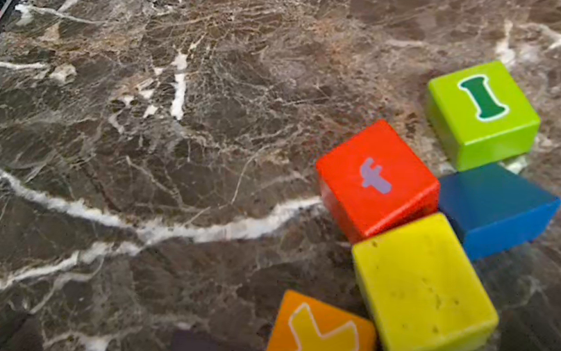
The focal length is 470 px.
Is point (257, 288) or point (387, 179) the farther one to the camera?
point (257, 288)

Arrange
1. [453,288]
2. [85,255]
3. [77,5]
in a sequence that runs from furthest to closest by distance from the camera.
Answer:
[77,5], [85,255], [453,288]

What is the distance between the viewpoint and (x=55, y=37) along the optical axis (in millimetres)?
261

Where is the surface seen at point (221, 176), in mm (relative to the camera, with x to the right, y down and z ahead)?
(-25, -1, 199)

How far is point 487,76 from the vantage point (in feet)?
0.565

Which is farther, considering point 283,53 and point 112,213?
point 283,53

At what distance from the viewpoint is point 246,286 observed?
0.177 meters

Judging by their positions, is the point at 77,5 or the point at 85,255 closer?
the point at 85,255

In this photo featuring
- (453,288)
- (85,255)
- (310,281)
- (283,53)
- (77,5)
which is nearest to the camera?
(453,288)

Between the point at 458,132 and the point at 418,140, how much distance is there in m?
0.024

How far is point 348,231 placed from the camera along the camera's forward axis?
158 millimetres

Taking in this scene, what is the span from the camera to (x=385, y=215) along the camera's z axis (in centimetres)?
14.6

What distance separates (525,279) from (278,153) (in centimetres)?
9.6

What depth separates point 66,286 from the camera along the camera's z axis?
0.627ft

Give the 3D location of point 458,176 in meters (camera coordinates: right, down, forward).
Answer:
(0.064, -0.001, 0.173)

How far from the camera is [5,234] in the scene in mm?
207

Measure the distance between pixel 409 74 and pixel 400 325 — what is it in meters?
0.107

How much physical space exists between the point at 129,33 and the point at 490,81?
185 mm

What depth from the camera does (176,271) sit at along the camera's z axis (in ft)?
0.605

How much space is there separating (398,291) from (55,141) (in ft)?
0.562

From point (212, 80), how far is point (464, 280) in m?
0.139

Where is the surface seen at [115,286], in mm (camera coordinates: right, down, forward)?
(-63, 37, 187)

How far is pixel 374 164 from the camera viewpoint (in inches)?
6.08
